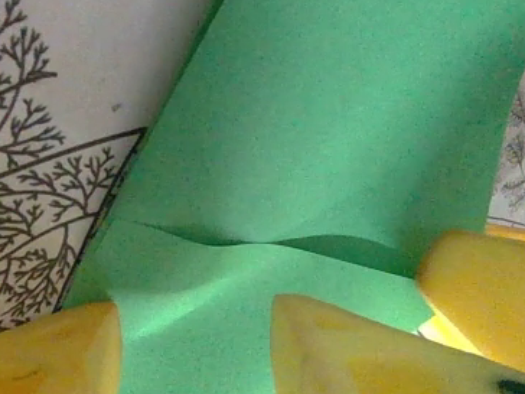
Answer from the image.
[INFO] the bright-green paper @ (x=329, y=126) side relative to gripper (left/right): right
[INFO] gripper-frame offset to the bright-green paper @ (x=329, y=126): right: 2.6 cm, up: 2.4 cm and forward: 2.5 cm
